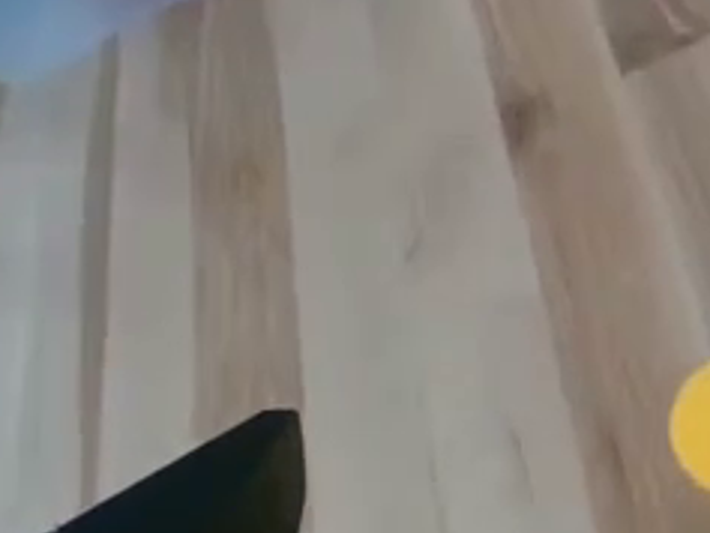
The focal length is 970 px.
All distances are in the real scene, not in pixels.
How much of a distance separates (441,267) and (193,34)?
0.21 metres

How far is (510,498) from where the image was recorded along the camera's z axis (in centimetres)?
26.8

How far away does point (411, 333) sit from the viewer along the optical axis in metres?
0.31

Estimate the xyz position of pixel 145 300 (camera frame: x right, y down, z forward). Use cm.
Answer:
(-8.0, 1.4, 39.6)

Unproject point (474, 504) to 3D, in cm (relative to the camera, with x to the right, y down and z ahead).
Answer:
(3.5, 6.8, 27.4)

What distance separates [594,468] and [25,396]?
0.817ft

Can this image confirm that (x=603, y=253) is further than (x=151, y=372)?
No

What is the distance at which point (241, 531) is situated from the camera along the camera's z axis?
8.8 cm

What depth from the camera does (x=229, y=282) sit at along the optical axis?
37.4 centimetres

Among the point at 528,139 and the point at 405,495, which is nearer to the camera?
the point at 405,495

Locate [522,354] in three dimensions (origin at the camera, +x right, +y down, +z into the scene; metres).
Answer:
(0.051, 0.026, 0.287)

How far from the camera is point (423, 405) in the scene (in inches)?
11.78

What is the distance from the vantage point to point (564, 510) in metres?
0.26

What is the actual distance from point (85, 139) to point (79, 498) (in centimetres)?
18.1

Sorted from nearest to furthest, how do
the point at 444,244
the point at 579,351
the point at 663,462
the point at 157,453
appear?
1. the point at 663,462
2. the point at 579,351
3. the point at 444,244
4. the point at 157,453

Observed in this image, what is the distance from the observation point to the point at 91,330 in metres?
0.41

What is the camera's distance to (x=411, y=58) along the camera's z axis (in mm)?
374

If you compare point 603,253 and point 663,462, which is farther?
point 603,253

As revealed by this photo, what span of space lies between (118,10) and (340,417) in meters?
0.26

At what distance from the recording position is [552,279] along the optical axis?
29.3 centimetres

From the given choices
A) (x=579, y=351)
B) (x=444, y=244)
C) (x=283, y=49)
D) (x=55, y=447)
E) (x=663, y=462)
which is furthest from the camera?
(x=283, y=49)

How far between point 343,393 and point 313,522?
0.04 metres

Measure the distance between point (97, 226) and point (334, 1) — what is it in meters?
0.14
